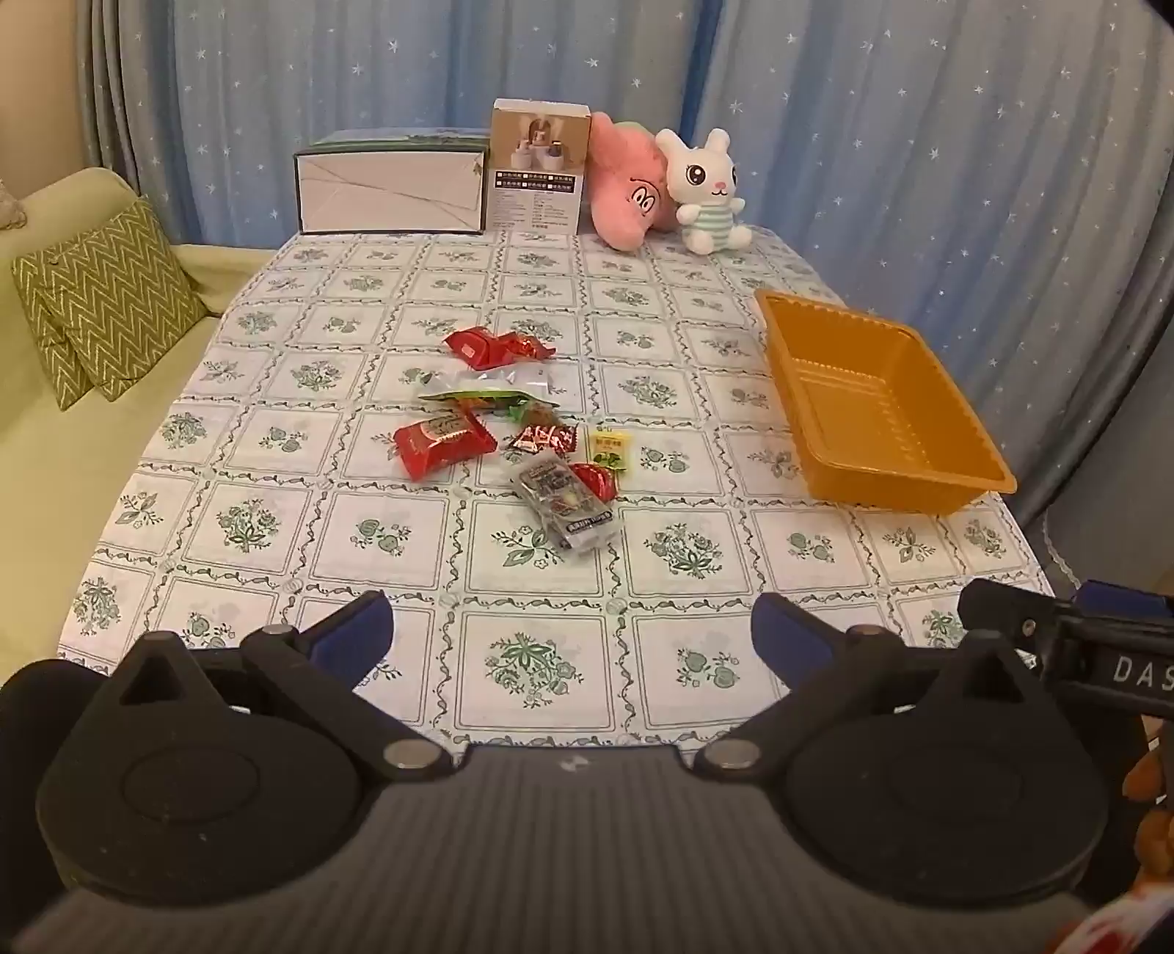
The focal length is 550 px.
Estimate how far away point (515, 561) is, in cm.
34.4
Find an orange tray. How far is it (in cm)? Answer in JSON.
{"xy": [886, 432], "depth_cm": 49.5}
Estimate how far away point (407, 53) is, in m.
0.793
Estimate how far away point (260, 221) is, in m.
1.102
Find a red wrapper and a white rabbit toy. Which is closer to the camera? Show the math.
Red wrapper: at (438, 442), depth: about 37.3 cm
White rabbit toy: at (703, 180), depth: about 67.1 cm
Depths: 37.3 < 67.1
Answer: red wrapper
